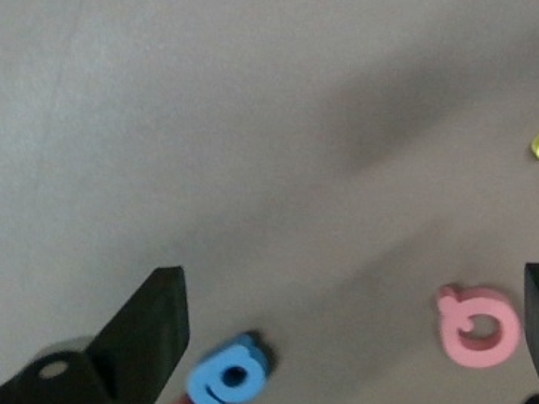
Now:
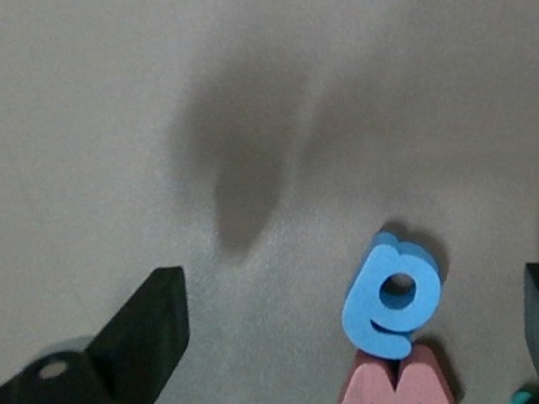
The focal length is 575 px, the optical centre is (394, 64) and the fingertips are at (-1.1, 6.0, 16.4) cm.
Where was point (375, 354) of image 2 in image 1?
out of view
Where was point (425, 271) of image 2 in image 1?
[258, 374]
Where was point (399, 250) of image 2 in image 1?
[248, 352]
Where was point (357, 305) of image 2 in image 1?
[205, 373]
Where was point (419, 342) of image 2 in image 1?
out of view
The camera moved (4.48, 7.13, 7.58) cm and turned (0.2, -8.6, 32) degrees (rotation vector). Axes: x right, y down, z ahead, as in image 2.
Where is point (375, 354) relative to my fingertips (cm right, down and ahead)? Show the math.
In image 1: out of view, so can't triangulate
Depth: about 15.9 cm
Right of the camera = (x - centre x) * depth / focal length = (375 - 394) * 15.9 / 575 = -0.5 cm
Down from the camera = (y - centre y) * depth / focal length = (354 - 64) * 15.9 / 575 = 8.0 cm
From the fingertips = (right, down, depth) - fingertips = (-0.5, 8.0, 15.9) - (-1.1, 6.0, 16.4) = (0.6, 2.0, -0.5) cm
Would the fingertips close on that exact spot? no
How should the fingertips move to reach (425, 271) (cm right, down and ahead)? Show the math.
In image 1: (258, 374)
Lens distortion: small
With the camera's turn undone = (258, 374) rotated by (-0.2, 8.6, -32) degrees = (526, 378)
Parallax in y = 378 - 271 = 107 px
Pixels from centre = 378 - 64 = 314 px
Depth = (focal length * move down - pixels from centre * move ahead) / parallax = (575 * 7.13 - 314 * 7.58) / 107 = (4099.75 - 2380.12) / 107 = 1719.63 / 107 = 16.1 cm
Right of the camera = (x - centre x) * depth / focal length = (425 - 394) * 16.1 / 575 = 0.9 cm
Down from the camera = (y - centre y) * depth / focal length = (271 - 64) * 16.1 / 575 = 5.8 cm
From the fingertips = (right, down, depth) - fingertips = (0.9, 5.8, 16.1) - (-1.1, 6.0, 16.4) = (2.0, -0.2, -0.3) cm
Would the fingertips close on that exact spot? yes
